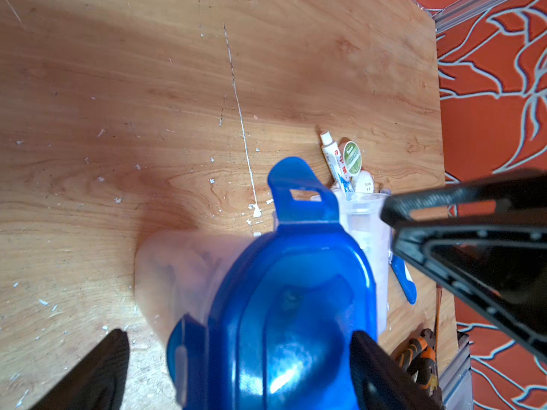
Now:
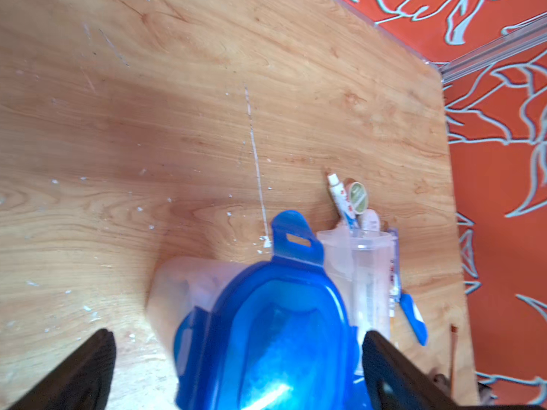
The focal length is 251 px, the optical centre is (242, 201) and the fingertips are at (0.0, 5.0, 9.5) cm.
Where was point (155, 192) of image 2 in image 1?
[119, 158]
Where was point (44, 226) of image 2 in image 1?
out of view
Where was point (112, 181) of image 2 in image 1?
[60, 145]
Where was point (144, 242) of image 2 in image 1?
[110, 219]
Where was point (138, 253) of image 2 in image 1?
[104, 232]
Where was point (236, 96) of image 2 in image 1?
[214, 38]
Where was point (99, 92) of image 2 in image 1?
[29, 26]
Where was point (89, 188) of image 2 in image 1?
[29, 154]
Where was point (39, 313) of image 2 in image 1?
out of view
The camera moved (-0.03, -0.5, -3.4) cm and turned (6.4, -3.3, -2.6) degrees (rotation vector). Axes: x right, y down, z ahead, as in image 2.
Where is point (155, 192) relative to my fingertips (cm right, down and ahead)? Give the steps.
Match in image 1: (119, 158)
Lens distortion: small
Corrected for the turn = (119, 158) rotated by (-6.4, 3.3, 2.6) degrees = (139, 182)
Parallax in x = 139 - 155 = -16 px
Pixels from centre = 139 - 242 = -103 px
Depth = (focal length * move right - pixels from centre * move ahead) / parallax = (251 * (-0.03) - (-103) * (-3.4)) / (-16) = (-7.53 - 350.2) / (-16) = -357.73 / (-16) = 22.4 cm
Right of the camera = (x - centre x) * depth / focal length = (155 - 242) * 22.4 / 251 = -7.8 cm
Down from the camera = (y - centre y) * depth / focal length = (192 - 201) * 22.4 / 251 = -0.8 cm
From the fingertips = (right, down, depth) - fingertips = (-7.8, -0.8, 22.4) - (0.0, 5.0, 9.5) = (-7.8, -5.8, 12.9) cm
Would the fingertips close on that exact spot? no
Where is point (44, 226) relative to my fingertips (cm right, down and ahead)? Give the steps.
Match in image 1: out of view, so can't triangulate
Depth ≈ 18.4 cm
Right of the camera ≈ -14.6 cm
Down from the camera ≈ 1.7 cm
From the fingertips = (right, down, depth) - fingertips = (-14.6, 1.7, 18.4) - (0.0, 5.0, 9.5) = (-14.6, -3.3, 8.9) cm
Would the fingertips close on that exact spot? no
